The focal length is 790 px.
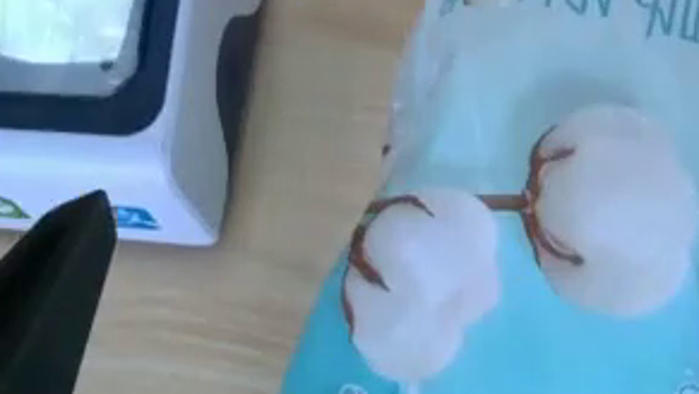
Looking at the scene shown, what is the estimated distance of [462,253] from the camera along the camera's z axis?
18.4 centimetres

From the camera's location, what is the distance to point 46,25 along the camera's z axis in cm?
24.2

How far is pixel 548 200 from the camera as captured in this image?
0.186 metres

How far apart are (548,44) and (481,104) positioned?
0.025 m

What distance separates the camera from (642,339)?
180 mm

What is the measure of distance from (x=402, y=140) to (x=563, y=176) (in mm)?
42

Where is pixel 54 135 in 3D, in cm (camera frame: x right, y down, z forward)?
(-8.5, -1.7, 23.0)

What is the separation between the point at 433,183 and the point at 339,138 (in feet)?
0.318

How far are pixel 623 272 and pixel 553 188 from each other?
0.025 meters

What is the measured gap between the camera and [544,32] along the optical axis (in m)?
0.206

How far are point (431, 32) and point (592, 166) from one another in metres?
0.058

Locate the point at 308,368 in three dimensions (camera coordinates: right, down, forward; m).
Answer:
(-0.010, 0.043, 0.197)

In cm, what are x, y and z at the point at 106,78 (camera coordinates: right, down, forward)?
(-7.1, -3.4, 23.4)

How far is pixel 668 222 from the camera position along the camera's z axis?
0.184 m

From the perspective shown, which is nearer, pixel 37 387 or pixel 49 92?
pixel 37 387

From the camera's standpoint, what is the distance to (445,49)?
0.209m

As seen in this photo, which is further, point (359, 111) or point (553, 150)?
point (359, 111)

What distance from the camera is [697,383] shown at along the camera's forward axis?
181 millimetres

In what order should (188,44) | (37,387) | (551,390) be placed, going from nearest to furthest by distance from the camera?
(37,387) → (551,390) → (188,44)

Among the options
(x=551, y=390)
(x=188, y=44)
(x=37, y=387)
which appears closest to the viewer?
(x=37, y=387)

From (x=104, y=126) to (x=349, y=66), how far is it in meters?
0.099

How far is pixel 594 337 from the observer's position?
180 millimetres

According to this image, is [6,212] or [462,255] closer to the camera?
[462,255]
